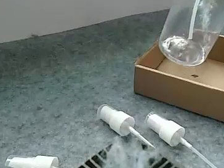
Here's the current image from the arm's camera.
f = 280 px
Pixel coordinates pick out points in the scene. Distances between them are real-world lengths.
Measure how far the spot at [35, 147] and the spot at [95, 88] are from each other. Tell me briefly.

Roughly 11.6 cm.

Measure how far the spot at [193, 19] and the spot at [136, 71] are from each other. Tell me briefly.

Roughly 15.9 cm.

Measure how far the spot at [162, 80] and the spot at [222, 111] are from each other. Tell me briefly.

Roughly 7.7 cm.

Let me know the depth of the spot at [136, 71]. Tell me briefly.

It's roughly 33.7 cm from the lens.

